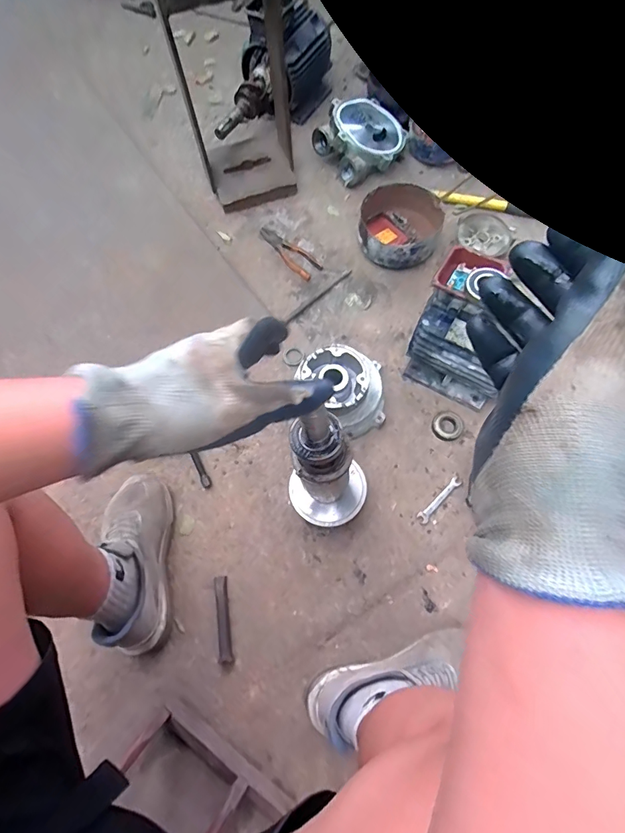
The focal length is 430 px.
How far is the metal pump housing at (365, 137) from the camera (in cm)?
111.6
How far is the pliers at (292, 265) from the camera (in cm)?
104.4
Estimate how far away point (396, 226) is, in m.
0.987
